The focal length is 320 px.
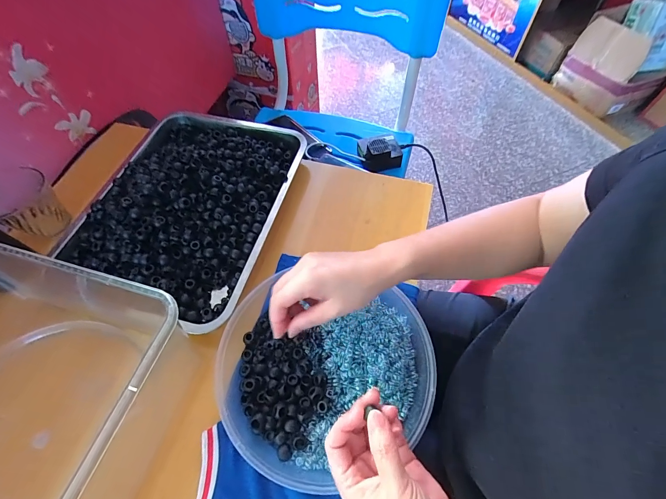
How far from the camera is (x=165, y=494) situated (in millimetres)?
317

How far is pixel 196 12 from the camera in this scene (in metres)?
1.12

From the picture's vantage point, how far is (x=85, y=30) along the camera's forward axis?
1.29 m

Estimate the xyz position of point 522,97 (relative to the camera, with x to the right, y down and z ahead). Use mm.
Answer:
(1349, -1083, 2275)

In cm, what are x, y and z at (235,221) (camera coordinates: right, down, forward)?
(-13.2, -3.8, 43.3)

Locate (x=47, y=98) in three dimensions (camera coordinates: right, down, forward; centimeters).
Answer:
(-50.3, -26.6, 56.2)

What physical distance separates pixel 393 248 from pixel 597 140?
234.0cm

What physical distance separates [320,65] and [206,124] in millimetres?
1974

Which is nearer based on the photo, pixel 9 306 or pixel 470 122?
pixel 9 306

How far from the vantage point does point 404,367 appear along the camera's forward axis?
1.146 feet

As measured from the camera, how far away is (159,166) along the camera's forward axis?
445 millimetres

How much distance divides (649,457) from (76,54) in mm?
1929

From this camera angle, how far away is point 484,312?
1.586 ft

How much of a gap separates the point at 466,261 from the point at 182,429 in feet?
1.17

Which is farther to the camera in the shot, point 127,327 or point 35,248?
point 35,248

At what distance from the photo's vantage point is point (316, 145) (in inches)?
27.74

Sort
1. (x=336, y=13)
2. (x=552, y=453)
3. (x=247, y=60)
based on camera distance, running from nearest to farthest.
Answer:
(x=552, y=453), (x=336, y=13), (x=247, y=60)

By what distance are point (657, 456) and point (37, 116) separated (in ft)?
2.76

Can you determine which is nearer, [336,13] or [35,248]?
[35,248]

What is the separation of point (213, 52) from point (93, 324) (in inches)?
44.36

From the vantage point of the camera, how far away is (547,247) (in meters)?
0.38

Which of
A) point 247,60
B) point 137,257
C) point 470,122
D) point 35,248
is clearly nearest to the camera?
point 137,257

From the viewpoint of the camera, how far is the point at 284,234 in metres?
0.58
